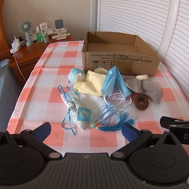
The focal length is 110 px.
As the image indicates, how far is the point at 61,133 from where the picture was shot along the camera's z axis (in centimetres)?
21.5

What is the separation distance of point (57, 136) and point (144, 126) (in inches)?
7.79

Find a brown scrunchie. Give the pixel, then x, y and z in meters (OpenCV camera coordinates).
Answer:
(141, 101), at (0.128, 0.019, 0.277)

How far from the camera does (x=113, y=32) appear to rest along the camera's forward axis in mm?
457

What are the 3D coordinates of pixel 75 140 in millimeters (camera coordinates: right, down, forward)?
(-37, 94, 205)

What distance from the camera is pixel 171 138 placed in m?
0.07

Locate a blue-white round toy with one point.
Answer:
[76,75]

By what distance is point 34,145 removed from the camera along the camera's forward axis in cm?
6.3

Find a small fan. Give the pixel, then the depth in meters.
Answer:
(25, 29), 0.569 meters

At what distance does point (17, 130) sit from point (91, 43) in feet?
1.54

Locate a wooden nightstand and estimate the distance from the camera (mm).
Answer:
(32, 50), 593 mm

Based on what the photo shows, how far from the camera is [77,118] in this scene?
0.22 metres

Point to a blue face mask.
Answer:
(115,81)

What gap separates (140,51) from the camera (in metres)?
0.44

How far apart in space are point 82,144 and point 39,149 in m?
0.15

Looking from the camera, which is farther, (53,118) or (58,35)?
(58,35)

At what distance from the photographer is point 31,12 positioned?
0.61 metres

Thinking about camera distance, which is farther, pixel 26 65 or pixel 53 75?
pixel 26 65

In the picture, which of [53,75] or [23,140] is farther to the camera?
[53,75]

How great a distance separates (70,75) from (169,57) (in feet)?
1.59

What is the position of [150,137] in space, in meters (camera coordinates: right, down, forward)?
(0.050, 0.038, 0.081)

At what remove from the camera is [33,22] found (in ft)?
2.27
